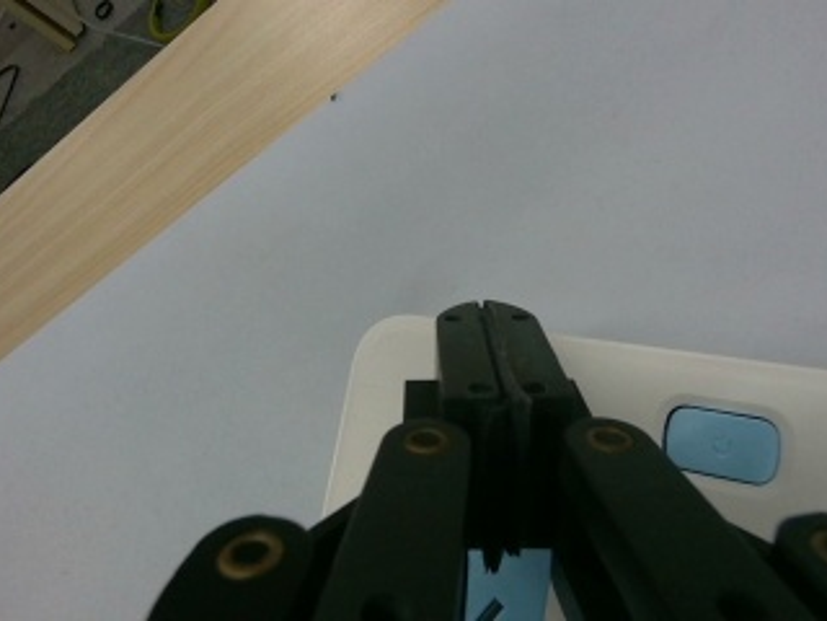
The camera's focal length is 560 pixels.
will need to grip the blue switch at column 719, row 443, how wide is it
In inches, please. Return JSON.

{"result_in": 0.4}

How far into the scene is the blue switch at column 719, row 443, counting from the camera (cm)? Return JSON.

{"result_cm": 9.7}

